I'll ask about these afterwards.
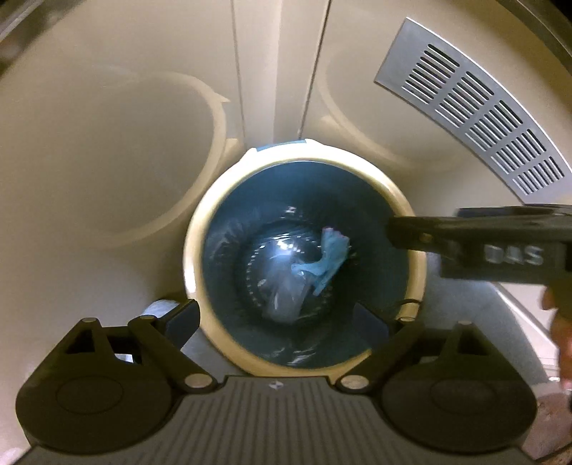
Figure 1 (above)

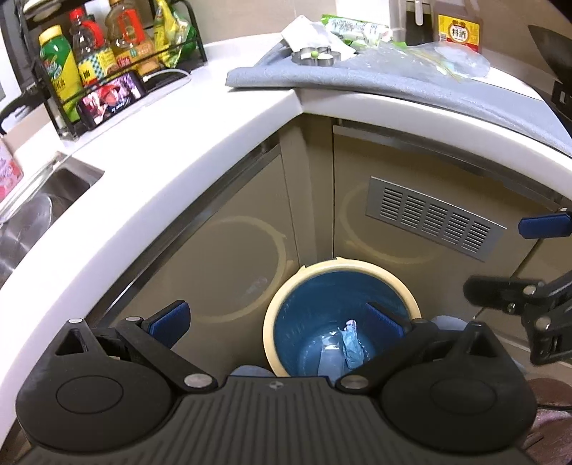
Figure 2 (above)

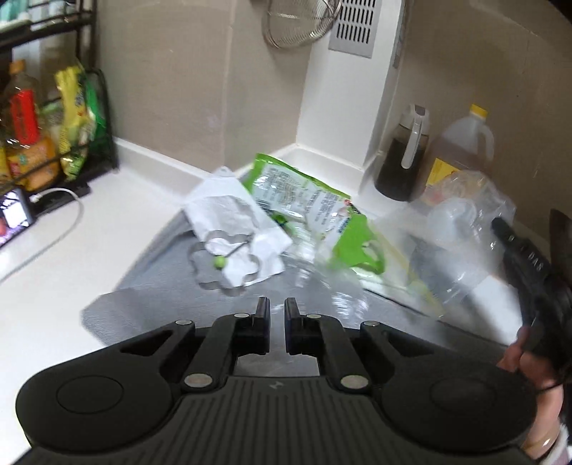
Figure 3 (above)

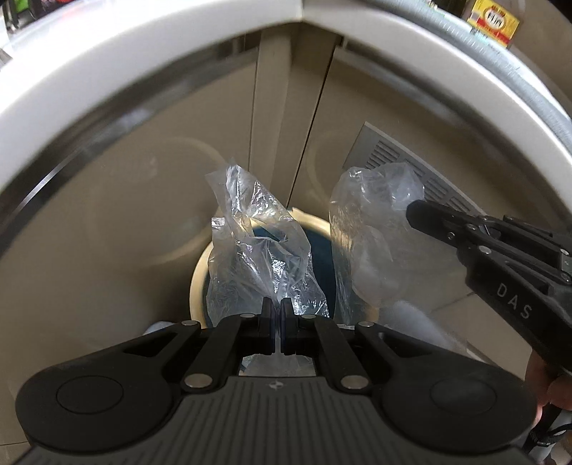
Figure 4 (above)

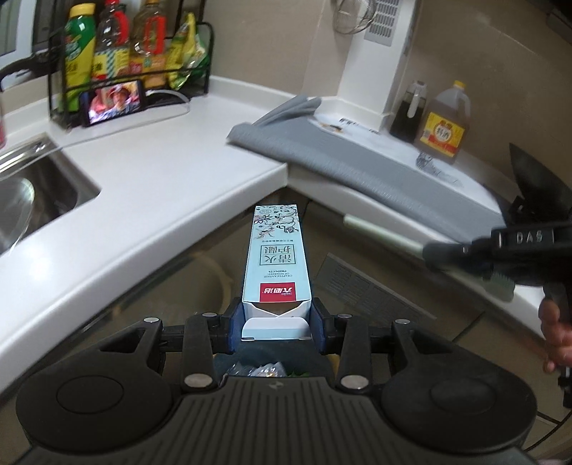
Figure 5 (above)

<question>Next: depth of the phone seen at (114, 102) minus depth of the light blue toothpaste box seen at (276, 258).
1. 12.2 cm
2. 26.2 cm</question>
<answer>2</answer>
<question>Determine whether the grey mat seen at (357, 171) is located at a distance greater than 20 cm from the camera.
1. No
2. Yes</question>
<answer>2</answer>
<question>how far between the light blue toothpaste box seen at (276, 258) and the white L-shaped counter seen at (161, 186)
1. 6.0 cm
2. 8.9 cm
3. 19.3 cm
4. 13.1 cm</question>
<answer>3</answer>
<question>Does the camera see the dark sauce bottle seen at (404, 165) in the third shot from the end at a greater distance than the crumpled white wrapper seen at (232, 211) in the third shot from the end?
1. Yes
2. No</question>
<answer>1</answer>
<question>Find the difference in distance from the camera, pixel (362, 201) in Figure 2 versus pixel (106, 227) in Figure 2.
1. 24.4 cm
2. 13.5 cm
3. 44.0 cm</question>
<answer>1</answer>
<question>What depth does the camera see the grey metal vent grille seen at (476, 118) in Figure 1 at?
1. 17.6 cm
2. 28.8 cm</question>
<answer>1</answer>
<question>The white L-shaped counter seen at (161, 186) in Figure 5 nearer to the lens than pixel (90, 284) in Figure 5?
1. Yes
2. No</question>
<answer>2</answer>
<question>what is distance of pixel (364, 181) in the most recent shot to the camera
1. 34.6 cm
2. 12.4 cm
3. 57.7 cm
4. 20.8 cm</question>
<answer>1</answer>
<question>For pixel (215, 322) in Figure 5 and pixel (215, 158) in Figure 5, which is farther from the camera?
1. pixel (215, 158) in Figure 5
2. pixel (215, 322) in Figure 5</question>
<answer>1</answer>
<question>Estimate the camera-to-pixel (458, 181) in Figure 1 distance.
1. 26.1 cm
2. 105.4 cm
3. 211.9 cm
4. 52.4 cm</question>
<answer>1</answer>
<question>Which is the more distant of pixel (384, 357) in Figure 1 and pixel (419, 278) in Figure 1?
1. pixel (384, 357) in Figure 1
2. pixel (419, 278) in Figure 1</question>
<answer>2</answer>
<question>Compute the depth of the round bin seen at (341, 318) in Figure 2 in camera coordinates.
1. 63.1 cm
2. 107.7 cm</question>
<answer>1</answer>
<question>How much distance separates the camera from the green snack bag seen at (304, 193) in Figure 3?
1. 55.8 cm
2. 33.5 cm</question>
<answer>2</answer>
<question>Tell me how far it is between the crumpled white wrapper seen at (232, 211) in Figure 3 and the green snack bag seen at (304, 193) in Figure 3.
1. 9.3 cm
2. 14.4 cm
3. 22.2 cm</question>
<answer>1</answer>
